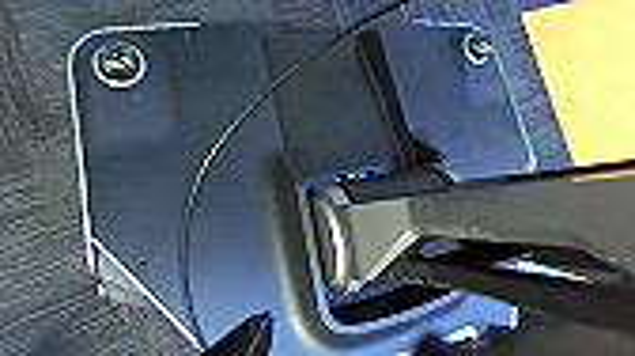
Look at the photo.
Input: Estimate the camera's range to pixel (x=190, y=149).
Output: 0.404 m
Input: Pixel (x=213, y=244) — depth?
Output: 0.388 m
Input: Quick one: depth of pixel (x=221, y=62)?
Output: 0.438 m
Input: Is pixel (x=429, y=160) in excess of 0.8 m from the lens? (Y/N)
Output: N
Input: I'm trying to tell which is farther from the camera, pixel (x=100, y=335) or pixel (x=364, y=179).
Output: pixel (x=100, y=335)
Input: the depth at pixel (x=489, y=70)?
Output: 0.576 m
